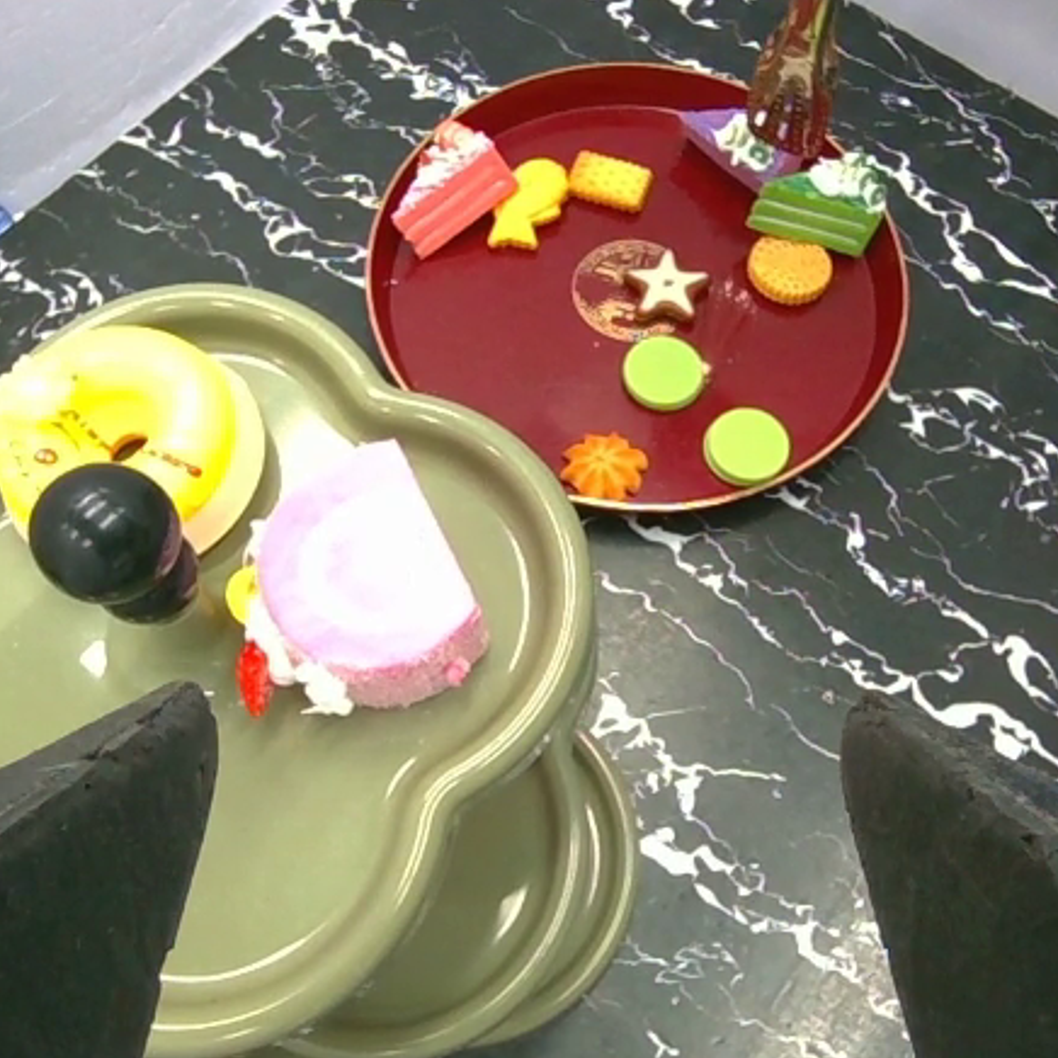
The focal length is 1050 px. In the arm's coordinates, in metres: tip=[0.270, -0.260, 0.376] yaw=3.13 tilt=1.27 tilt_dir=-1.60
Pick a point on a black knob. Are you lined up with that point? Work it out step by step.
Black knob: pixel (112, 554)
Spot straight below the gripper: (507, 879)
Offset right in the picture ≈ -0.080 m
Offset up in the picture ≈ 0.042 m
Picture right, in the arm's axes = (cos(yaw), sin(yaw)) = (cos(3.13), sin(3.13)) = (-1.000, 0.012)
Picture up, in the arm's axes = (-sin(yaw), cos(yaw)) = (-0.012, -1.000)
Move = offset right * picture right + offset up * picture up = -0.080 * (-1.000, 0.012) + 0.042 * (-0.012, -1.000) = (0.079, -0.043) m
New position = tip + move = (0.270, -0.260) + (0.079, -0.043) = (0.349, -0.303) m
Length of the move = sqrt(0.079^2 + (-0.043)^2) = 0.090 m
Lined up (within 0.02 m)? 0.090 >= 0.02, so no
